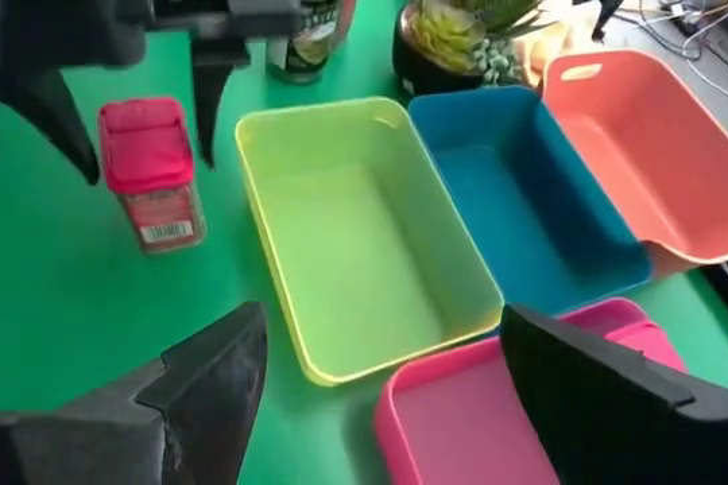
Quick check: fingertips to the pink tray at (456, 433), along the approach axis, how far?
13.1 centimeters
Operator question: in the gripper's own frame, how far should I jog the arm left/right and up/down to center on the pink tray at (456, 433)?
5.9 centimeters right, then 16.2 centimeters down
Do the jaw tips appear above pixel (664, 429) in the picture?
yes
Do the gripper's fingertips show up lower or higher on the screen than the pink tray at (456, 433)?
higher
